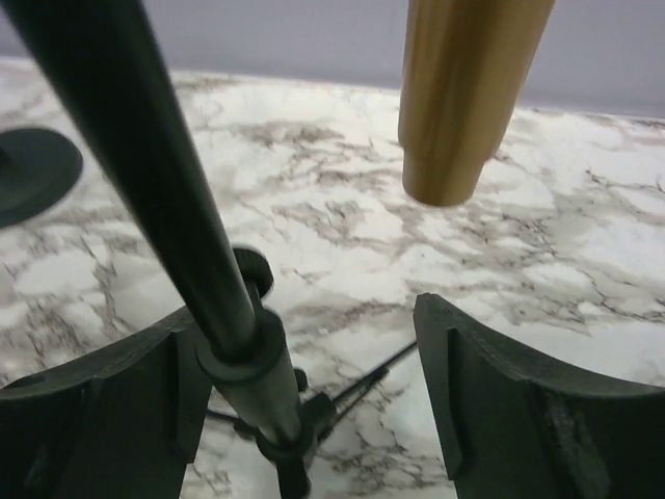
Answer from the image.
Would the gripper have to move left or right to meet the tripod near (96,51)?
left

